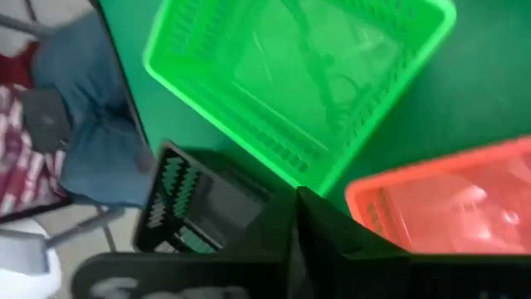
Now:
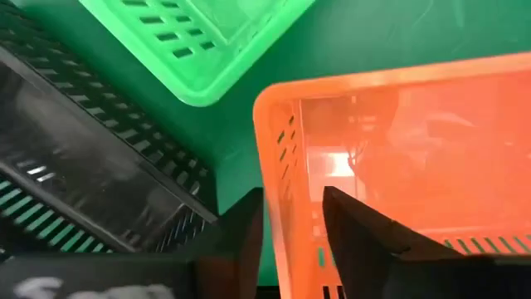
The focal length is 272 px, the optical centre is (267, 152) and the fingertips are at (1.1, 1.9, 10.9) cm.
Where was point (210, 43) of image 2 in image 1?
[318, 153]
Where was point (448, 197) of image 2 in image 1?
out of view
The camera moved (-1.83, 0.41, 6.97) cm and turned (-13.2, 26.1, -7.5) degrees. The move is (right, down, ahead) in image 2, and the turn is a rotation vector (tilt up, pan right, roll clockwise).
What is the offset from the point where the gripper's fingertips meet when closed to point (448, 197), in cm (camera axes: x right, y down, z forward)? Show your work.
In image 1: out of view, so can't triangulate
Depth ≈ 14.5 cm
Right of the camera ≈ 9.8 cm
Down from the camera ≈ 2.4 cm
Offset = (right, down, depth) - fingertips = (9.8, 2.4, 14.5) - (1.1, 1.9, 10.9) = (8.7, 0.5, 3.6) cm
Would the fingertips close on that exact spot? no
